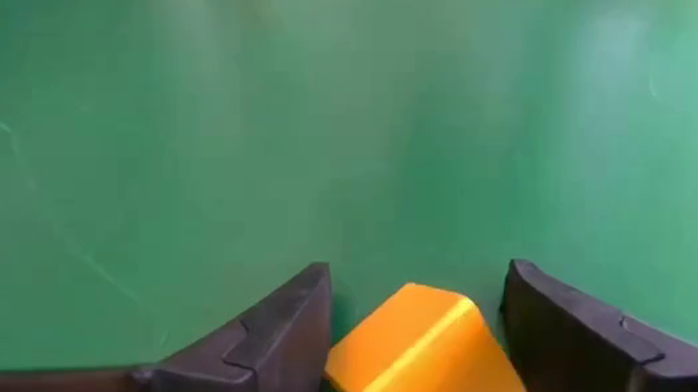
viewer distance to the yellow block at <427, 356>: 80 millimetres
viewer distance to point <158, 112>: 169 millimetres
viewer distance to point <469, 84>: 153 millimetres
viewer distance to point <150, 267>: 124 millimetres
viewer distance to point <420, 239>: 115 millimetres
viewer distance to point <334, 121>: 151 millimetres
